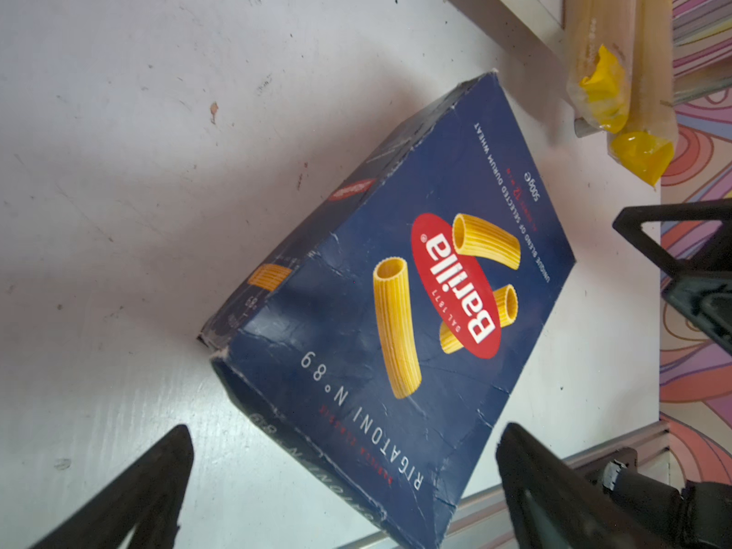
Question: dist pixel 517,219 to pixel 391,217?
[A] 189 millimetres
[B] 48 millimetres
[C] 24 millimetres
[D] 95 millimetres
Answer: [D]

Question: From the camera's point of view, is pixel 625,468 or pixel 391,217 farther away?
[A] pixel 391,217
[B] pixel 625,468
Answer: [B]

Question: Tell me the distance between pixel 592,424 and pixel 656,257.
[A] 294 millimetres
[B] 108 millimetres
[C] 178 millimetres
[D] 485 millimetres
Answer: [A]

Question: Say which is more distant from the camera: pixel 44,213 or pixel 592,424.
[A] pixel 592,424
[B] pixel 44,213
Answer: [A]

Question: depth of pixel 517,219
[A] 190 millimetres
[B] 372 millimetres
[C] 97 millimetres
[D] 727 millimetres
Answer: [A]

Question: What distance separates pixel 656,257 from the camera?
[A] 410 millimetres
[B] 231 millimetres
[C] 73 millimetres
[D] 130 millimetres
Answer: [B]

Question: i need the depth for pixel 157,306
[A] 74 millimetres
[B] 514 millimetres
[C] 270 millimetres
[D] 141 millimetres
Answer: [D]

